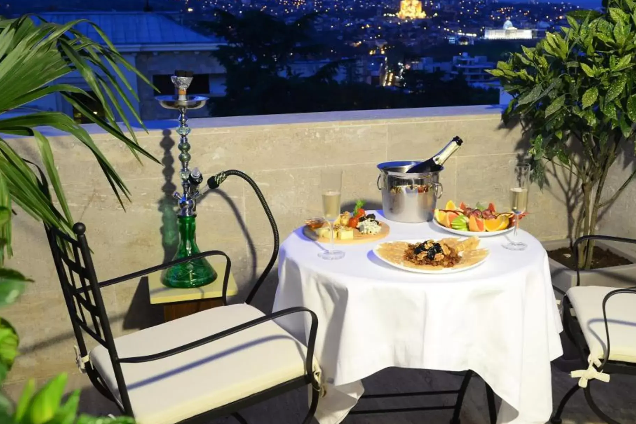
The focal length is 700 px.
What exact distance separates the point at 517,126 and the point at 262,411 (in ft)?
6.00

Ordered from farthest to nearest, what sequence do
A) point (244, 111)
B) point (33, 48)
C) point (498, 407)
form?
point (244, 111) > point (498, 407) > point (33, 48)

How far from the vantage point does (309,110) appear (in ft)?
60.6

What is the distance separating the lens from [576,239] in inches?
99.8

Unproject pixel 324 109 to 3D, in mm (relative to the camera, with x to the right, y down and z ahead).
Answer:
(184, -2695, 18381)

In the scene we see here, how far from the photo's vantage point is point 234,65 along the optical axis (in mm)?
17599

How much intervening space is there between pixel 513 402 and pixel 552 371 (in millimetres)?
1263

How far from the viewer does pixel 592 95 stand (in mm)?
2832

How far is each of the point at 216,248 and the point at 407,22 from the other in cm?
1190

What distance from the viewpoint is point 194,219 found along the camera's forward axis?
9.72ft

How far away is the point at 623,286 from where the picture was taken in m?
3.15

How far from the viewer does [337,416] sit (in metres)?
2.12

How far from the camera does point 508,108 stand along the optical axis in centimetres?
327

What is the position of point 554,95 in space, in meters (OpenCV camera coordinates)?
(1.02, -0.50, 2.98)

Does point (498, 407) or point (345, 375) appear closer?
point (345, 375)

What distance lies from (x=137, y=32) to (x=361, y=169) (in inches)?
465

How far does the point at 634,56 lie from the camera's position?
279 centimetres

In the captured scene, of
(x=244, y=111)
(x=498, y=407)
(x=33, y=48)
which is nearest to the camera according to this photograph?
(x=33, y=48)

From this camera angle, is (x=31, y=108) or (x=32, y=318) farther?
(x=32, y=318)

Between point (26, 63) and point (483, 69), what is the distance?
6.73ft

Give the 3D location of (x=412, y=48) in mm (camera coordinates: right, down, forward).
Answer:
(1966, -3408, 14517)

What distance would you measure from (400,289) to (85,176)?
5.36 ft

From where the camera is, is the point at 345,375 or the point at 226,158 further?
the point at 226,158
